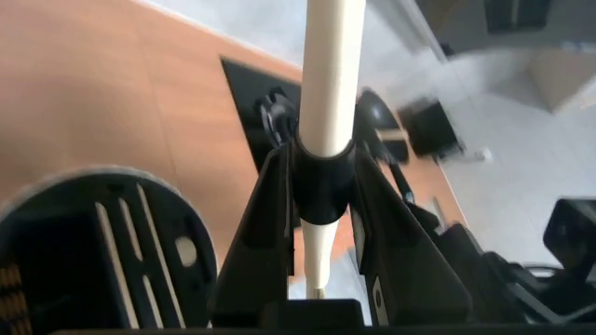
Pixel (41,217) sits 0.159 m from the camera.
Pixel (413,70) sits 1.260 m from the camera.
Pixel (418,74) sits 1.318 m from the camera.
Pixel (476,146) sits 1.781 m from the camera.
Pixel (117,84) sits 0.430 m from the camera.
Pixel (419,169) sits 1.538 m from the camera.
